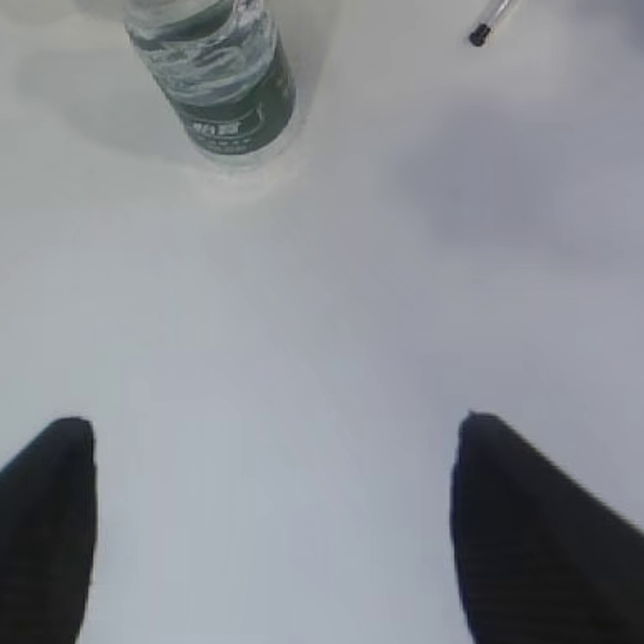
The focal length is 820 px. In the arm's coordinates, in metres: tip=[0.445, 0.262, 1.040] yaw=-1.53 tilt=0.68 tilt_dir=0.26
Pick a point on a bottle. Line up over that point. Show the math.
Bottle: at (202, 29)
Spot straight below the gripper: (367, 501)
Gap right in the image: about -0.050 m
Gap up in the image: about 0.169 m
Image right, in the arm's axes = (cos(yaw), sin(yaw)) = (cos(-1.53), sin(-1.53)) = (0.041, -0.999)
Image up, in the arm's axes = (-sin(yaw), cos(yaw)) = (0.999, 0.041)
Move = gap right * image right + gap up * image up = -0.050 * (0.041, -0.999) + 0.169 * (0.999, 0.041) = (0.167, 0.057) m
New position = tip + move = (0.445, 0.262) + (0.167, 0.057) = (0.612, 0.319) m
Distance to move = sqrt(0.167^2 + 0.057^2) = 0.176 m
Lined up before the move (within 0.02 m)? 0.176 >= 0.02, so no
